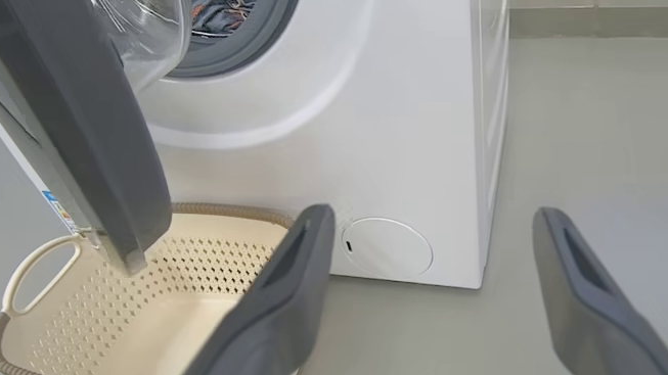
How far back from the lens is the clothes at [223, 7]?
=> Approx. 56.3 cm.
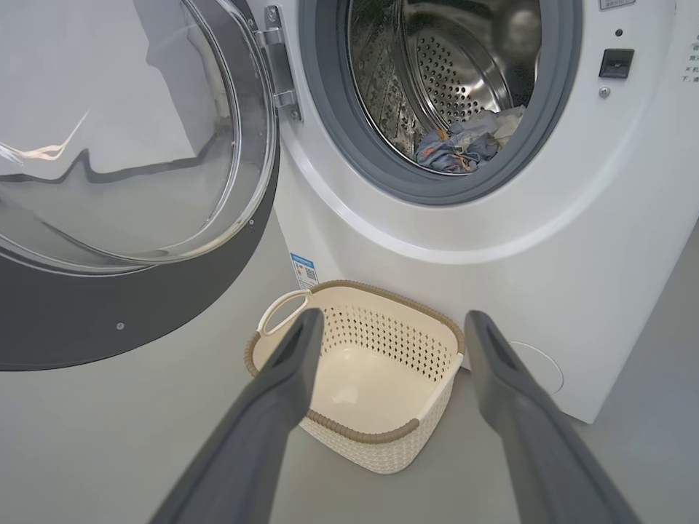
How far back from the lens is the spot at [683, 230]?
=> Approx. 27.0 cm.
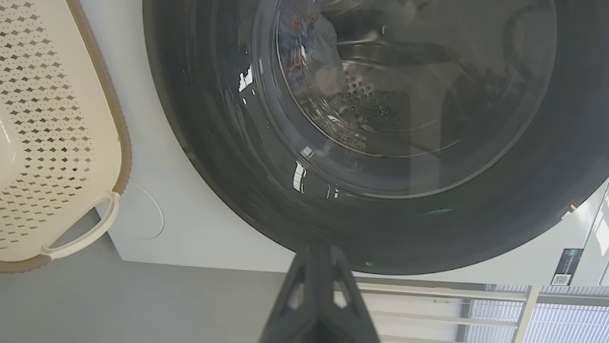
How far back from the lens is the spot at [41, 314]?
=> Approx. 50.5 cm.
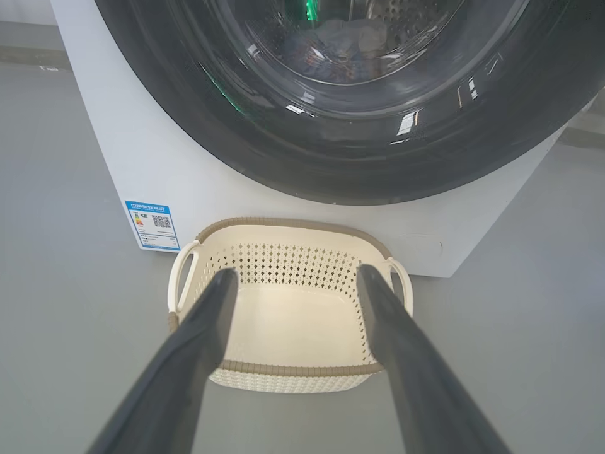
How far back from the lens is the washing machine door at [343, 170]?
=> Approx. 36.4 cm.
